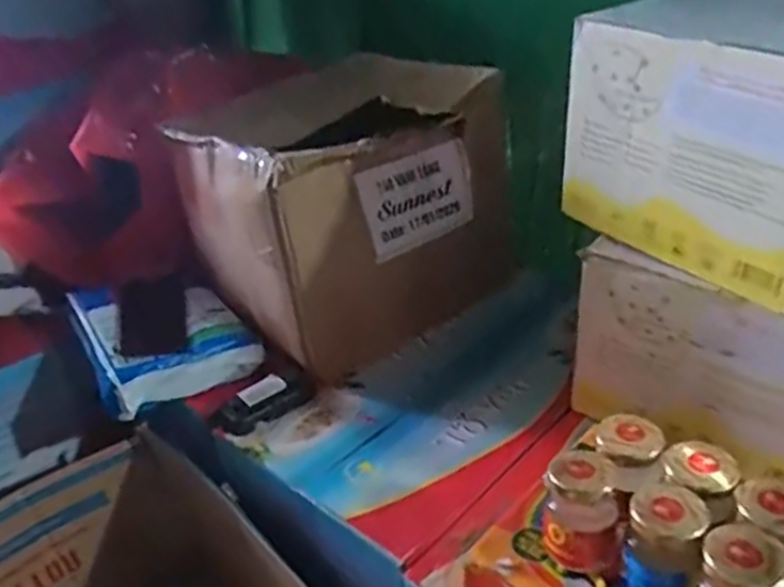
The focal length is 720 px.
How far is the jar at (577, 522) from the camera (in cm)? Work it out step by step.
Edges: (583, 450), (583, 573)
True size: about 8.8 cm
Size in the image = 573 - 450 = 123 px
Depth = focal length * true size / size in the image = 720 * 8.8 / 123 = 51.5 cm
